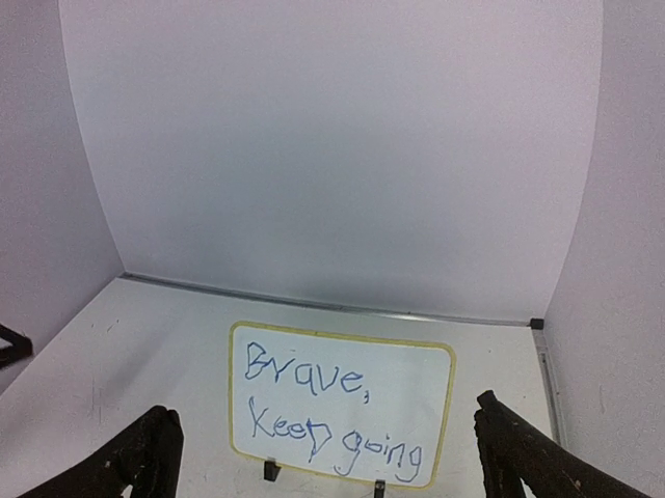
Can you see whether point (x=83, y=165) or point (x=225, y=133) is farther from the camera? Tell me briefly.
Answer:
Point (x=83, y=165) is the more distant one.
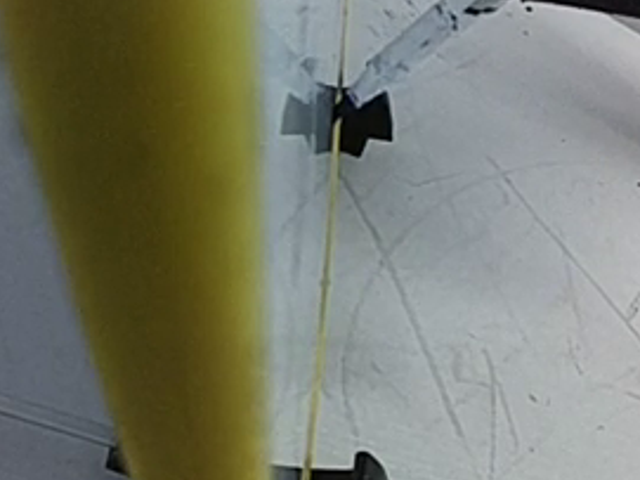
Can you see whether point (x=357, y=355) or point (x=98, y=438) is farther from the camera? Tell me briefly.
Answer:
Point (x=357, y=355) is the more distant one.
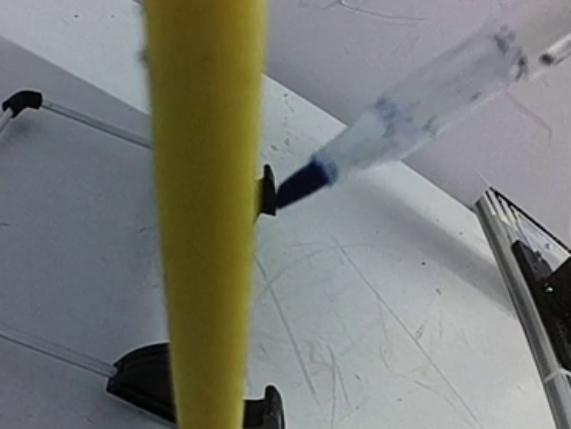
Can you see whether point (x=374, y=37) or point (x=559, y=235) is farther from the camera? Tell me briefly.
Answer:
Point (x=559, y=235) is the more distant one.
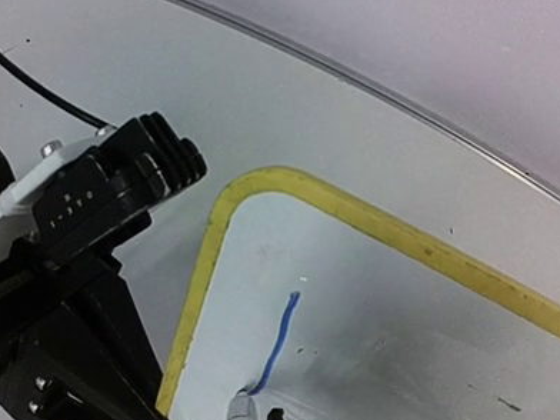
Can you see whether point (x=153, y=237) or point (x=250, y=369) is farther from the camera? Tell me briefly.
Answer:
Point (x=153, y=237) is the more distant one.
